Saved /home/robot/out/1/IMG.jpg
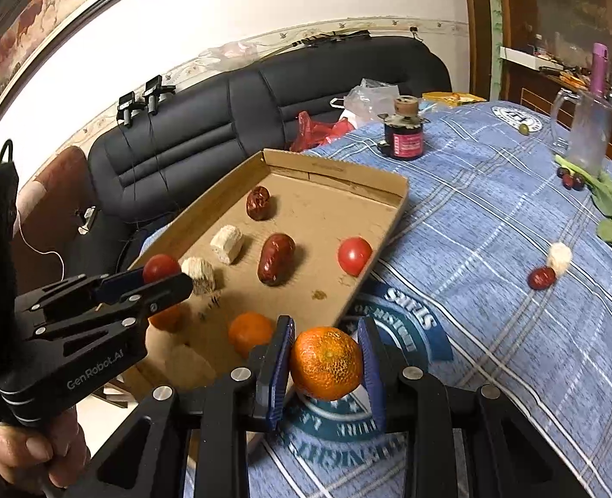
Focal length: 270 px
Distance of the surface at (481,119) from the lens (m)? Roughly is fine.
approximately 0.39 meters
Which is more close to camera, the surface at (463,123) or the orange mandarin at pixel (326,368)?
the orange mandarin at pixel (326,368)
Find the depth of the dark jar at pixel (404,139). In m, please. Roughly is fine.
approximately 0.32 meters
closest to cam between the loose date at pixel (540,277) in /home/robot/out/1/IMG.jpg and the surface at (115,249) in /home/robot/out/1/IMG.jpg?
the loose date at pixel (540,277) in /home/robot/out/1/IMG.jpg
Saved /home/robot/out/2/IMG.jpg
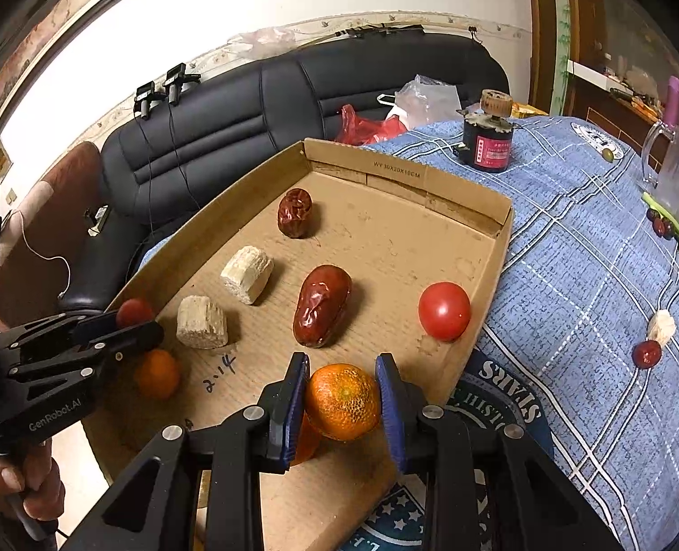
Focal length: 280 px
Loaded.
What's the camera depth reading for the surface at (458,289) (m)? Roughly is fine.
approximately 0.14 meters
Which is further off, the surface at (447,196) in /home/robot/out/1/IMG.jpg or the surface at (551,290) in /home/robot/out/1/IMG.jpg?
the surface at (447,196) in /home/robot/out/1/IMG.jpg
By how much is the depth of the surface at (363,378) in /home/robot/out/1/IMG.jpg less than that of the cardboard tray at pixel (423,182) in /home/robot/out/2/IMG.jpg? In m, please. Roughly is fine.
0.10 meters
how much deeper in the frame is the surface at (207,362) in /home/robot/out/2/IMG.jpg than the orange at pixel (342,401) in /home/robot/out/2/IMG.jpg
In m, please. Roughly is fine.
approximately 0.06 meters
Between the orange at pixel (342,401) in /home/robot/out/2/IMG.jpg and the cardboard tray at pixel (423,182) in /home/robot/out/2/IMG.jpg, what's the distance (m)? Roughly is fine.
approximately 0.18 meters
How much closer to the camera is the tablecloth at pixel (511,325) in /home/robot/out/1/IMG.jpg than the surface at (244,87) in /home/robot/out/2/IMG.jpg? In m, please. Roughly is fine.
0.63 meters
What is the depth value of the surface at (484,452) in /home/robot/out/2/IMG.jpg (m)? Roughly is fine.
approximately 0.06 meters
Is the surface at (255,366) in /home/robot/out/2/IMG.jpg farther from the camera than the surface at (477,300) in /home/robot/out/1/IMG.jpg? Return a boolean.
false
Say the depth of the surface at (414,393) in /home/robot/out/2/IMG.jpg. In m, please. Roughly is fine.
approximately 0.09 meters
